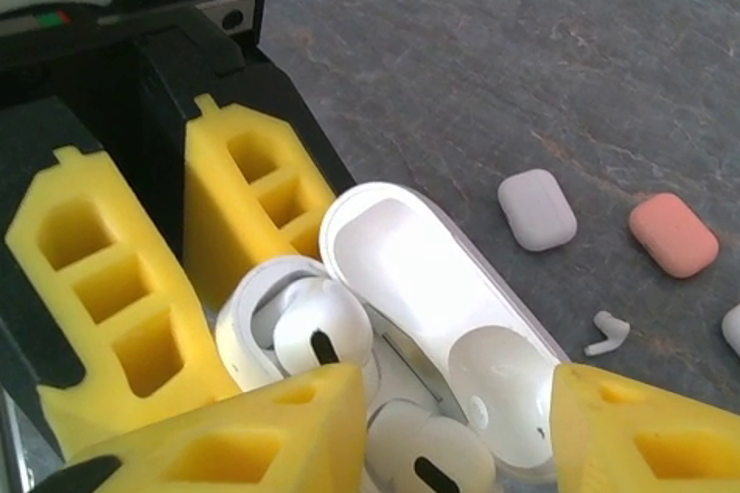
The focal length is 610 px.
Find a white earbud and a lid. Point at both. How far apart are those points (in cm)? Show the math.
White earbud: pixel (437, 467), depth ≈ 9.2 cm
Lid: pixel (392, 246), depth ≈ 10.3 cm
Difference across the image ≈ 3.3 cm
Depth difference = 10.3 − 9.2 = 1.1 cm
Straight-line distance = √(difference across the image² + depth difference²) = √(3.3² + 1.1²) = 3.5 cm
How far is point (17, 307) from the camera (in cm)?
8.9
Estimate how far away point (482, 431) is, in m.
0.101
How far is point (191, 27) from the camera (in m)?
0.129
